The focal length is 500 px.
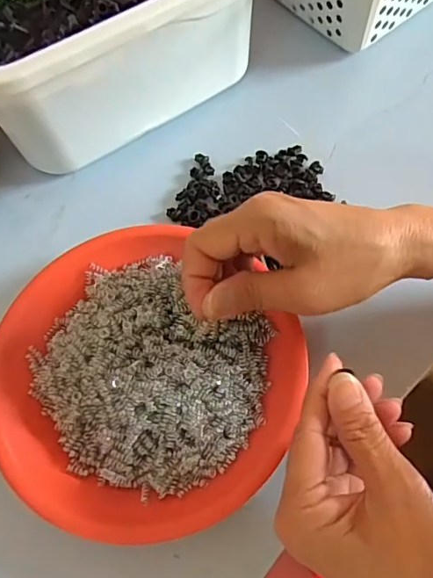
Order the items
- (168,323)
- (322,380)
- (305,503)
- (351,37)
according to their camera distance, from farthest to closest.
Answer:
1. (351,37)
2. (168,323)
3. (322,380)
4. (305,503)

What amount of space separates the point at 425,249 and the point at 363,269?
0.117 feet

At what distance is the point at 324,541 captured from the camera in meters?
0.217

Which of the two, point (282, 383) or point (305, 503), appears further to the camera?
point (282, 383)

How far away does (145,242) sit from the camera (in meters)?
0.360

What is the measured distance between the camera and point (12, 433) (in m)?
0.311

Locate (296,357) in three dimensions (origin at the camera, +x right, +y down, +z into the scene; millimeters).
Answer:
(51, 43, 313)

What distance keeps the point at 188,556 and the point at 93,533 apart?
0.057m

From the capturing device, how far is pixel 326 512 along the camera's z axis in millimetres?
224

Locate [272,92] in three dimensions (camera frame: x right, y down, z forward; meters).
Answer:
(0.051, -0.174, 0.438)

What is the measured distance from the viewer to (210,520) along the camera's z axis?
0.916ft

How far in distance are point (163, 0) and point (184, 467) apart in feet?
0.941

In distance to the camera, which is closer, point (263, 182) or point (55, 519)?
point (55, 519)

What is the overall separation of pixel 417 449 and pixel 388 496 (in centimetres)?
24.2

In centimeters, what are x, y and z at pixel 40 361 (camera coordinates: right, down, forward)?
(-11.4, 4.7, 33.7)

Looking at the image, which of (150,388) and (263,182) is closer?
(150,388)

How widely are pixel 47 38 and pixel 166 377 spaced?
293 mm

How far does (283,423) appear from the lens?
0.988 feet

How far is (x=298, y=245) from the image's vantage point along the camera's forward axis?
25.5cm

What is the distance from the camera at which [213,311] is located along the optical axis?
0.272 metres

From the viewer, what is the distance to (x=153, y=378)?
305 millimetres

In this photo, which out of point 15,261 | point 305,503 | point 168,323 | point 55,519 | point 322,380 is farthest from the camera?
point 15,261

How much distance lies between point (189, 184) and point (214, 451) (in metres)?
0.205
